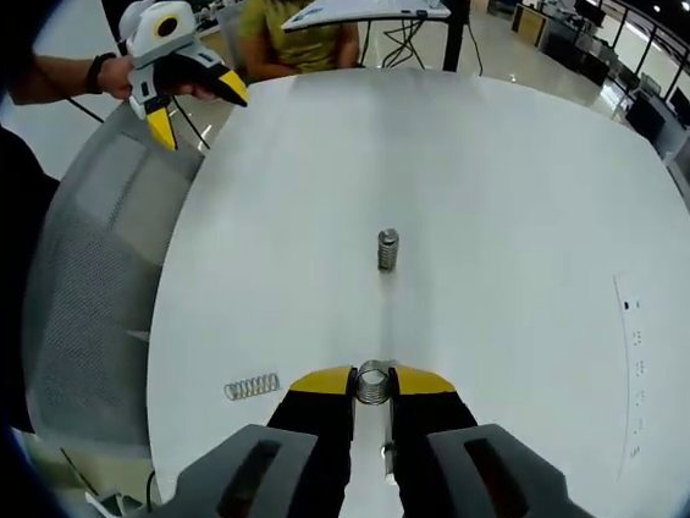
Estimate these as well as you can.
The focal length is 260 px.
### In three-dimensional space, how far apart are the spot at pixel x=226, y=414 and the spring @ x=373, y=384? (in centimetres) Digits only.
17.3

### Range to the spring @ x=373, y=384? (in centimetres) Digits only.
10.7

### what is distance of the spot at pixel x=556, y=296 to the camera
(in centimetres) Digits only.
19.9

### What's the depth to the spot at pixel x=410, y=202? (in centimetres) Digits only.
26.1

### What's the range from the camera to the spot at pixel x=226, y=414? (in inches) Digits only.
7.5

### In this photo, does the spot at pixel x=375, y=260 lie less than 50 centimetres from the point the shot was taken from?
Yep

